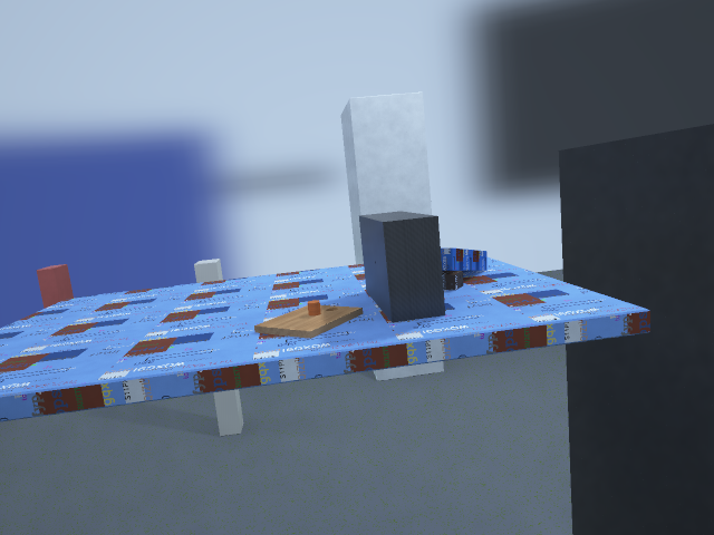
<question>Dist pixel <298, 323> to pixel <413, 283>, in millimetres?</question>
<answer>162</answer>
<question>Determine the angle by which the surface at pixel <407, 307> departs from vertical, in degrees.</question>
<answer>0</answer>
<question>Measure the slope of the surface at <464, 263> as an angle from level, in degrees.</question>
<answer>90</answer>
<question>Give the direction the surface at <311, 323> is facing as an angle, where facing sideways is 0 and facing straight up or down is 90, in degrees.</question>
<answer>89</answer>
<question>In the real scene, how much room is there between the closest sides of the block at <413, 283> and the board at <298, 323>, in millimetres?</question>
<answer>29</answer>
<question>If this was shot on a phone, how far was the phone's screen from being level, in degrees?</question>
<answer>81</answer>
